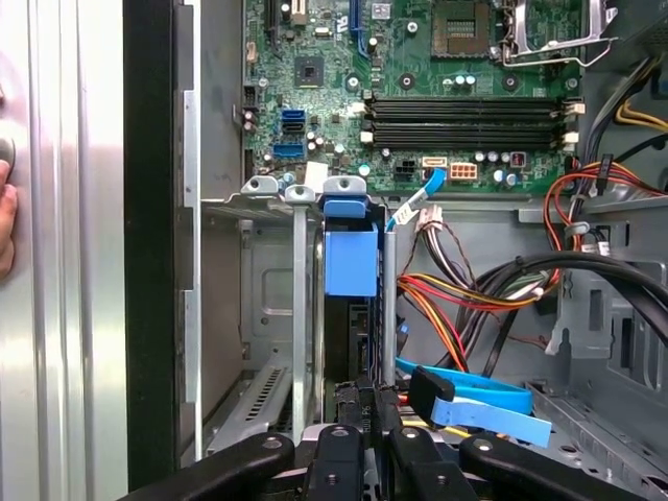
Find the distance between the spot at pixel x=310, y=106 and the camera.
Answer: Approx. 30.9 cm.
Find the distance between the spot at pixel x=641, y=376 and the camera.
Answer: Approx. 24.2 cm.
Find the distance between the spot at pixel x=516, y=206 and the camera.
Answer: Approx. 31.5 cm.
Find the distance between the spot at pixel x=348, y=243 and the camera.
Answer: Approx. 16.9 cm.
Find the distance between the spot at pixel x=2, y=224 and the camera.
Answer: Approx. 31.6 cm.
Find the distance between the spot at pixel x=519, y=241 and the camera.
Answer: Approx. 31.7 cm.
